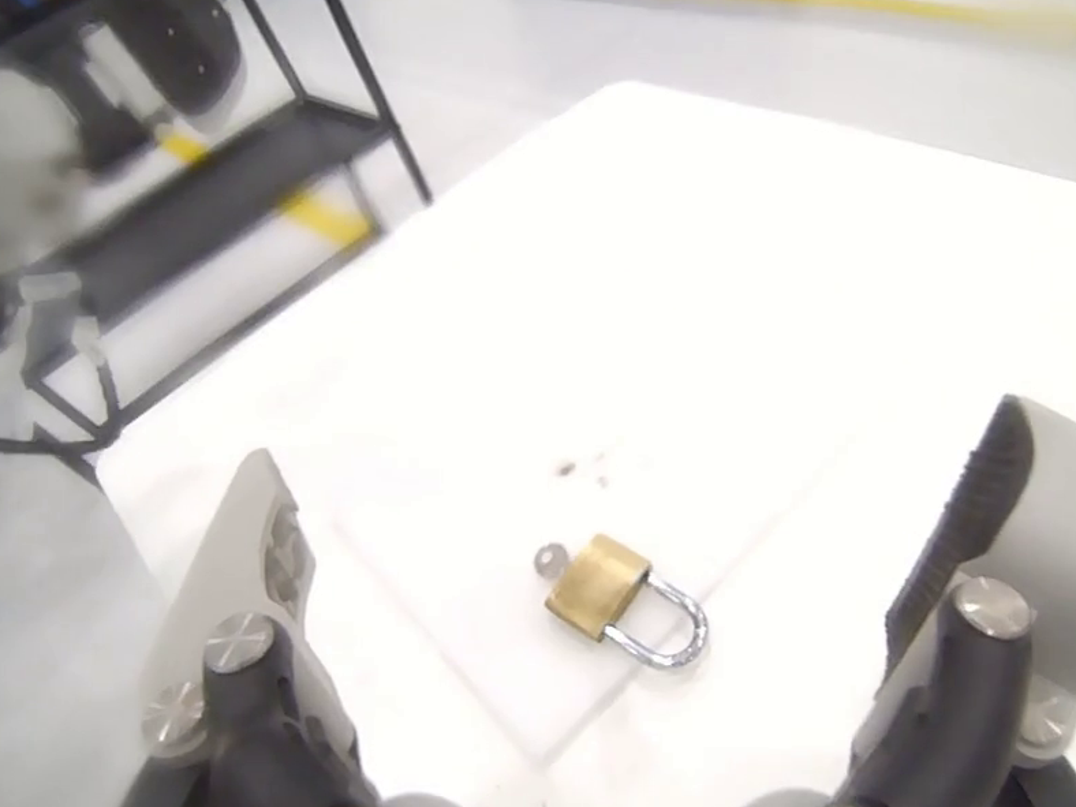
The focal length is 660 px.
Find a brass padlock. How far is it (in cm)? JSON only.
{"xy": [598, 583], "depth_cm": 31.4}
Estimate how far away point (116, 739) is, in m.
1.041
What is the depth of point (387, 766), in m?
0.297
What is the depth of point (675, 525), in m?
0.343
